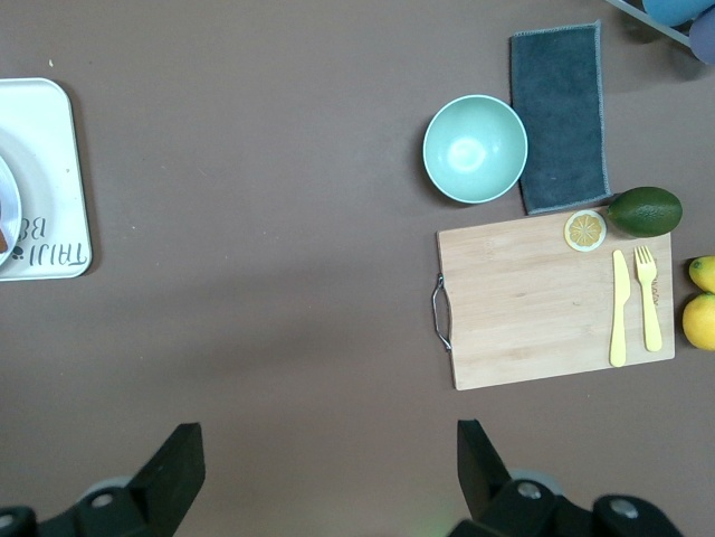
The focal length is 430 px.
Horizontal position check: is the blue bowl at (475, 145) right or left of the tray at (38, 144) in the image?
right
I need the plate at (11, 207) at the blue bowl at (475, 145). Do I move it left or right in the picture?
right
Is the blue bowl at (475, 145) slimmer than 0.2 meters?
yep
